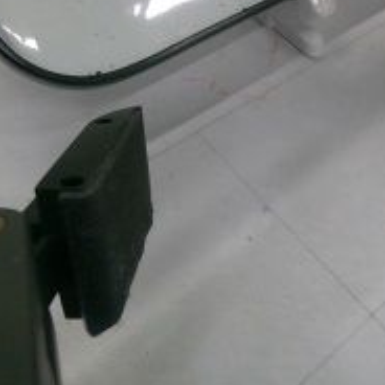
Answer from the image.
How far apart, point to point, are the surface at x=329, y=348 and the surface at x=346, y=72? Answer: 12.1 centimetres.
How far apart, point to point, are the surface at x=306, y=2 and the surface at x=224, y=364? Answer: 13.8 centimetres.
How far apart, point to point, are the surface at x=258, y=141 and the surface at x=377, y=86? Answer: 6.3 centimetres.
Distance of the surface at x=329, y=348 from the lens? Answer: 13.4 centimetres.
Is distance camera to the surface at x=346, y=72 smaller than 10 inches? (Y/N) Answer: Y.
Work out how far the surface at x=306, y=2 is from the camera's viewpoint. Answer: 17.5 centimetres.
